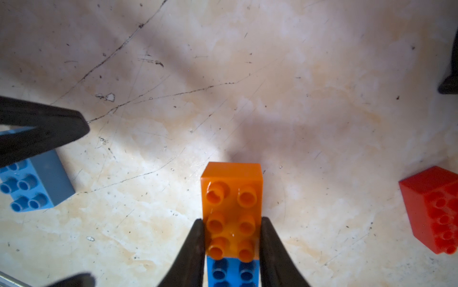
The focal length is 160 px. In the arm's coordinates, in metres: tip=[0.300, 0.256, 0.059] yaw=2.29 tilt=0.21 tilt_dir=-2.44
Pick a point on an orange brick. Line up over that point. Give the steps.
Orange brick: at (231, 182)
Going straight down, the gripper lands at: (230, 233)
Gap right in the picture ≈ 0.000 m
Gap up in the picture ≈ 0.033 m
Picture right, in the arm's axes = (cos(yaw), sin(yaw)) = (cos(2.29), sin(2.29)) = (-0.659, 0.752)
Picture up, in the arm's axes = (-sin(yaw), cos(yaw)) = (-0.752, -0.659)
Move = gap right × picture right + gap up × picture up = 0.000 × (-0.659, 0.752) + 0.033 × (-0.752, -0.659) = (-0.025, -0.022) m
New position = tip + move = (0.300, 0.256) + (-0.025, -0.022) = (0.275, 0.234) m
Length of the move = √((-0.025)² + (-0.022)²) = 0.033 m
Lined up already (within 0.02 m)? 0.033 ≥ 0.02, so no
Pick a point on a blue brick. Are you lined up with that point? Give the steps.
Blue brick: at (229, 273)
Going straight down, the gripper lands at: (230, 233)
Gap right in the picture ≈ 0.000 m
Gap up in the picture ≈ -0.018 m
Picture right, in the arm's axes = (cos(yaw), sin(yaw)) = (cos(2.29), sin(2.29)) = (-0.659, 0.752)
Picture up, in the arm's axes = (-sin(yaw), cos(yaw)) = (-0.752, -0.659)
Move = gap right × picture right + gap up × picture up = 0.000 × (-0.659, 0.752) + (-0.018) × (-0.752, -0.659) = (0.014, 0.012) m
New position = tip + move = (0.300, 0.256) + (0.014, 0.012) = (0.314, 0.268) m
Length of the move = √(0.014² + 0.012²) = 0.018 m
Lined up (within 0.02 m)? 0.018 < 0.02, so yes
